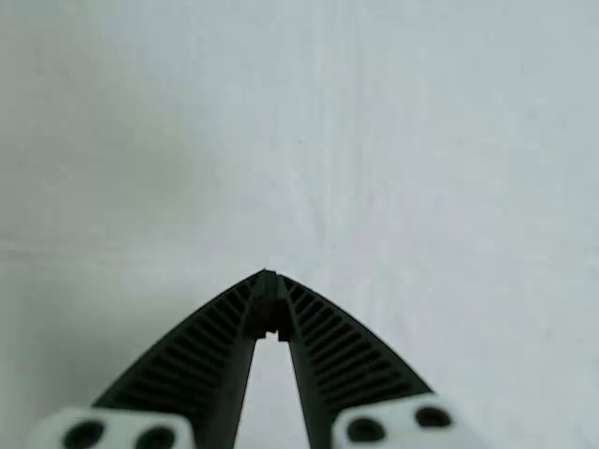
Of pixel (x=490, y=164) and pixel (x=261, y=432), the shallower in depth is pixel (x=490, y=164).
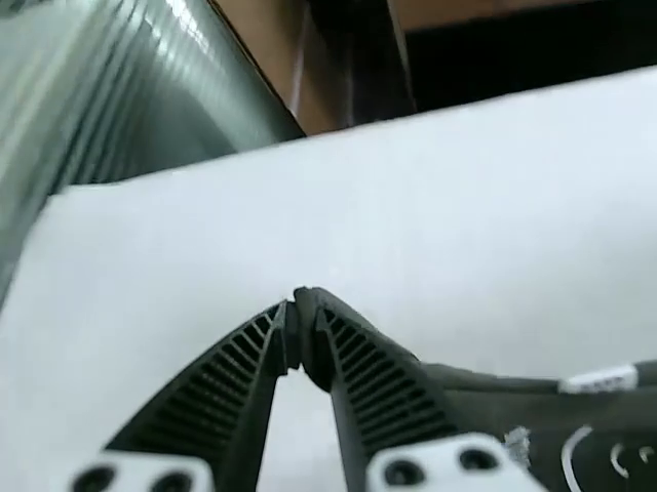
Of pixel (x=275, y=19) and pixel (x=391, y=251), the shallower in depth is pixel (x=391, y=251).
